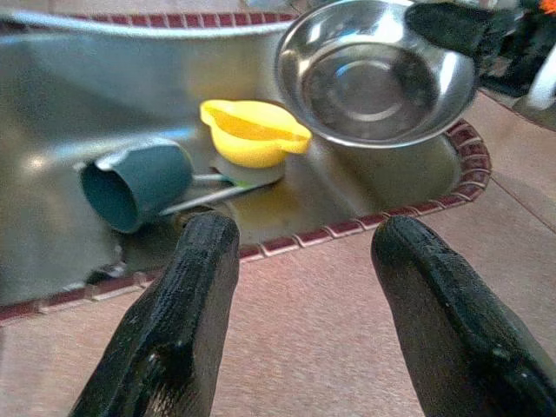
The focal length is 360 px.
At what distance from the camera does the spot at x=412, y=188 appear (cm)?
34.6

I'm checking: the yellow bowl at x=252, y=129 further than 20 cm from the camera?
yes

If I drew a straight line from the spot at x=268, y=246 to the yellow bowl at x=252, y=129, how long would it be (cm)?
29.2

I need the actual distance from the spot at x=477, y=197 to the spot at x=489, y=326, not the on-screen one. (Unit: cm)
19.4

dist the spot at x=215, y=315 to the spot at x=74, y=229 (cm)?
36.2

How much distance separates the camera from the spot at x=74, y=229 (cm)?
36.9

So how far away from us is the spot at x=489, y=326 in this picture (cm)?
6.2

